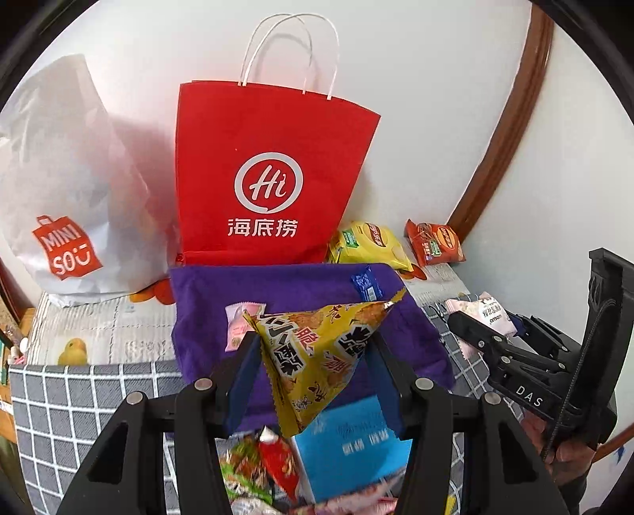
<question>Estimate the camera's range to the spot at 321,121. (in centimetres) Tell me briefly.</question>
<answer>23.3cm or so.</answer>
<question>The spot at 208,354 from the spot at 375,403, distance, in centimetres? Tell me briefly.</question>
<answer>Roughly 18.5cm in a straight line.</answer>
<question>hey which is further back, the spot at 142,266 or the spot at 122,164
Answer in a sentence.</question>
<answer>The spot at 142,266 is farther.</answer>
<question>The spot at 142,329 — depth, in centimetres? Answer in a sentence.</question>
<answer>That's 25.6cm.</answer>
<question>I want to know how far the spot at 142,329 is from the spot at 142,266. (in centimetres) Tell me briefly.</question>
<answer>8.2cm</answer>
